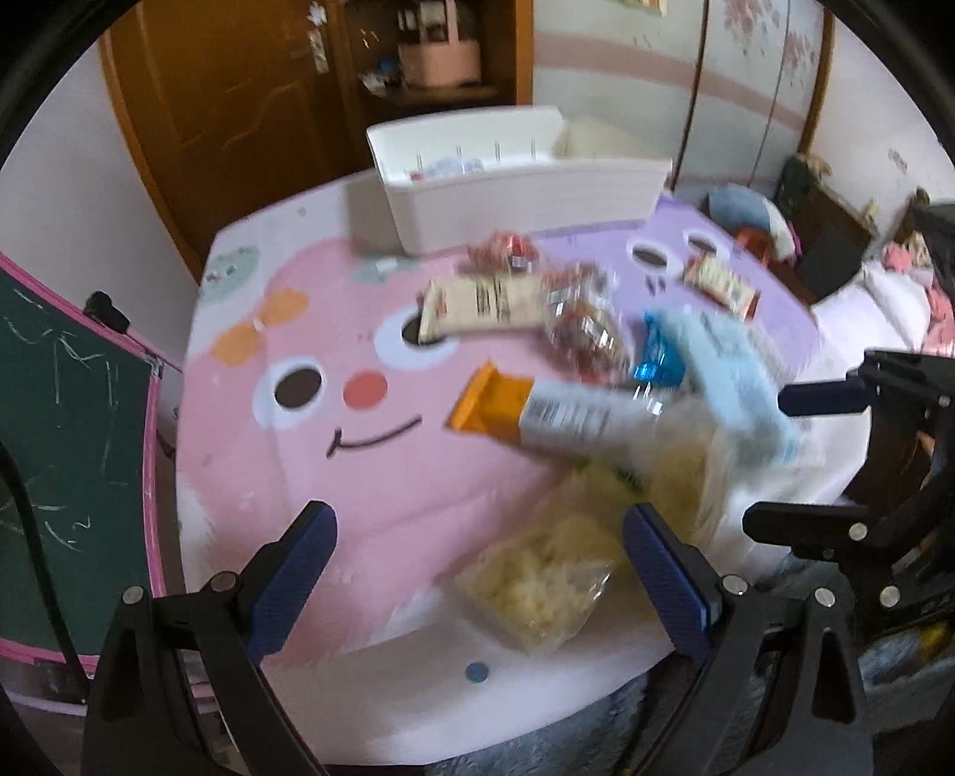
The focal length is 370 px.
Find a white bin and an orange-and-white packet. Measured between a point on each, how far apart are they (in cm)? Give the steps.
White bin: pixel (529, 187), depth ≈ 29.1 cm
Orange-and-white packet: pixel (575, 418), depth ≈ 19.7 cm
Offset in the image plane ≈ 20.6 cm
Depth offset = 29.1 - 19.7 = 9.4 cm
Total distance = √(offset in the image plane² + depth offset²) = √(20.6² + 9.4²) = 22.6 cm
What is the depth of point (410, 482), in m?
0.221
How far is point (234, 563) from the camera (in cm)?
19.1
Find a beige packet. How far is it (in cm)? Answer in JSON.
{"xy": [462, 302], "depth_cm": 28.1}
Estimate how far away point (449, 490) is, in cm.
21.7
